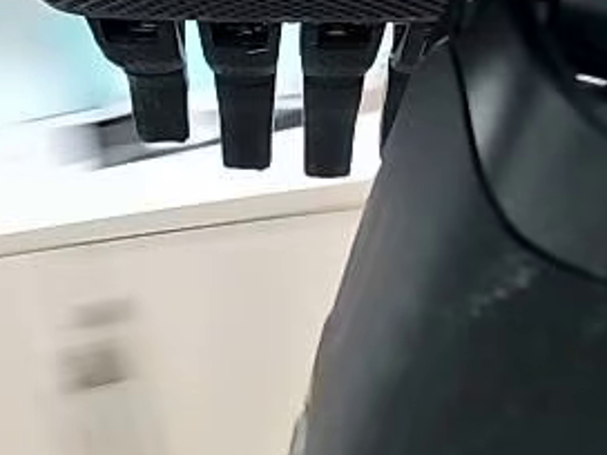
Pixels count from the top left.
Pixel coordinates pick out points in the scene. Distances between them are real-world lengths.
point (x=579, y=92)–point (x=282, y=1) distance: 4.0 centimeters
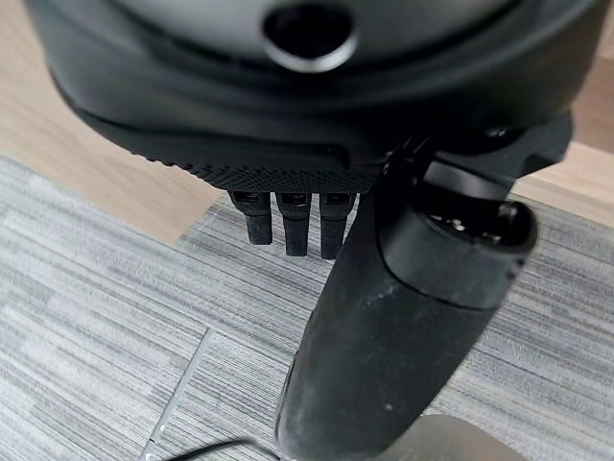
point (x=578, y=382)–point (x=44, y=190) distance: 113.9 centimeters
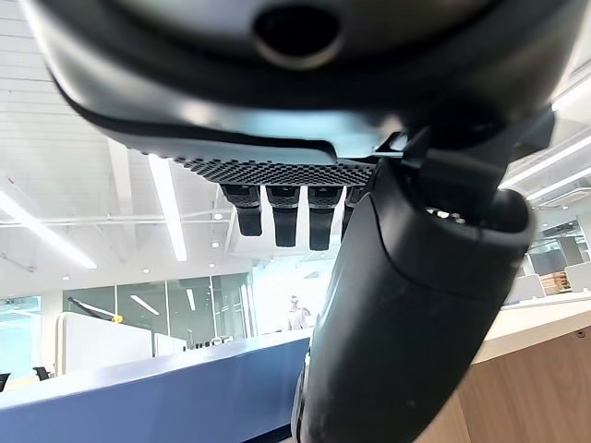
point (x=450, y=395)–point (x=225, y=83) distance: 7.9 centimeters
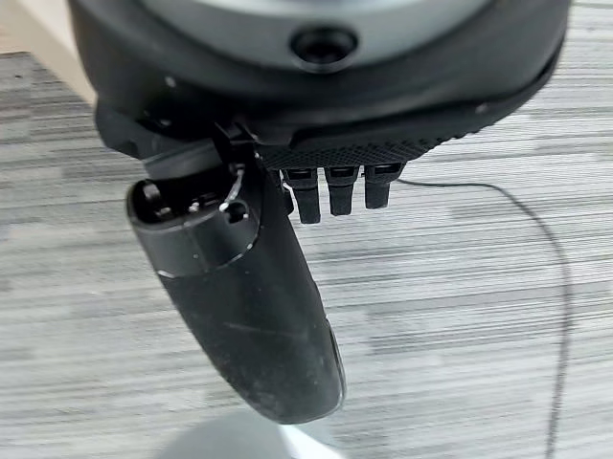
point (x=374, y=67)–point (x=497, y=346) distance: 67.3 centimeters
